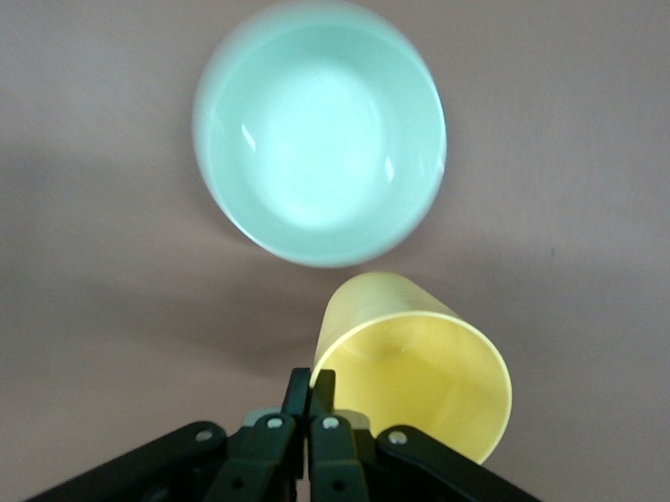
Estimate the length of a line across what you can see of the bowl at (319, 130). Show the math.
True size ≈ 14.3 cm
Edges: (194, 138), (445, 131)
Size in the image = √((445 - 194)² + (138 - 131)²) = 251 px
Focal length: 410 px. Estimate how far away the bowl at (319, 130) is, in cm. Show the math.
Distance from the camera = focal length · true size / size in the image = 410 · 14.3 / 251 = 23.4 cm
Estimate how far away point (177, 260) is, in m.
0.25
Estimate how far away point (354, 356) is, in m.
0.24
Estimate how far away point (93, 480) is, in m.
0.09
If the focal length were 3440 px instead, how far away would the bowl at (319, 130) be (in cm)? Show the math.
Distance from the camera = focal length · true size / size in the image = 3440 · 14.3 / 251 = 196.0 cm
